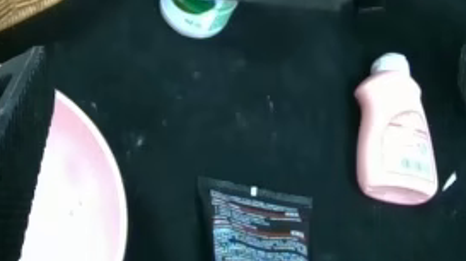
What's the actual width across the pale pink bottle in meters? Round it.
0.05
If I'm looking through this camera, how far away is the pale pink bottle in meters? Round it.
0.36
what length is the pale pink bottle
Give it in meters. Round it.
0.11
